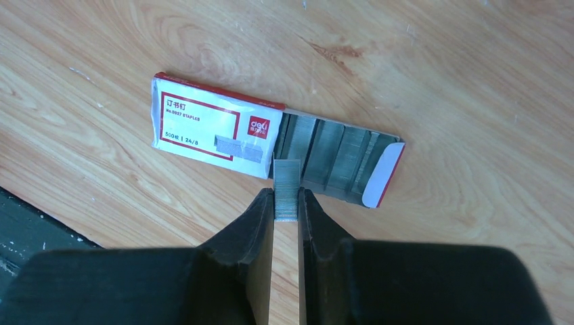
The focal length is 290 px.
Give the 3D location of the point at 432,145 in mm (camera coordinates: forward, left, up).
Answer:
(142, -73, 8)

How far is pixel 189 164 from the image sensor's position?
0.173m

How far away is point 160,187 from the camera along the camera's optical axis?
18.3cm

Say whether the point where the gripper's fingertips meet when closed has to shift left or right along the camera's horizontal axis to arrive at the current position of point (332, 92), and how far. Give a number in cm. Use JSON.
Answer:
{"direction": "right", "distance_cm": 2.9}

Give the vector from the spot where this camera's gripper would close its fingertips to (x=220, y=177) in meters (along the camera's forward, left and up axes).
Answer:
(0.023, 0.032, 0.008)

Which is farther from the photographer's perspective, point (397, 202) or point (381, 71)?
point (397, 202)

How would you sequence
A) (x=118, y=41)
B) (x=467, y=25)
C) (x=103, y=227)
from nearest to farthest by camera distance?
(x=467, y=25), (x=118, y=41), (x=103, y=227)

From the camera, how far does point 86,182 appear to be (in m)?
0.193

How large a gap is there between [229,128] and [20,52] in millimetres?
133

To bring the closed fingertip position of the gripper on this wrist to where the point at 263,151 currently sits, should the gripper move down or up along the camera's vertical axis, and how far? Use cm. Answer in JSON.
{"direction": "up", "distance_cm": 2.3}

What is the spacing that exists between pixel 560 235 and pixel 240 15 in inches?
7.65

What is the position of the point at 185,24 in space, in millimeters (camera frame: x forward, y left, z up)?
(142, 49, 67)

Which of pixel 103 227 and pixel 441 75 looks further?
pixel 103 227

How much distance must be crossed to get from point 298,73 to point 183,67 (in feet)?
0.199

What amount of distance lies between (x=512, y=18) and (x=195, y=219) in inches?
7.56

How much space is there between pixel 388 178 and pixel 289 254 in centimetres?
8.2

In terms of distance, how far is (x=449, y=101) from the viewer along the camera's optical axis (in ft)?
0.437

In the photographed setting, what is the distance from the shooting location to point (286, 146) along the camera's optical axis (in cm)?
14.9

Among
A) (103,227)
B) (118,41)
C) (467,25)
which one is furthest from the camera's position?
(103,227)

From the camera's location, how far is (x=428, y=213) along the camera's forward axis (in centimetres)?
15.7

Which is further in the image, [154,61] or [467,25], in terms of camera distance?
[154,61]

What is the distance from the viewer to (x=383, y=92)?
13.7 cm

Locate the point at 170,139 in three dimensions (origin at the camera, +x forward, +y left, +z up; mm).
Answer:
(155, 61, 11)

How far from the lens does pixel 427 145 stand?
143 millimetres

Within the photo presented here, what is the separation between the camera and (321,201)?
166 mm

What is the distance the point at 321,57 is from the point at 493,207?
11.7cm

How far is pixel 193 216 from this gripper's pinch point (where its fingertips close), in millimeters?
68
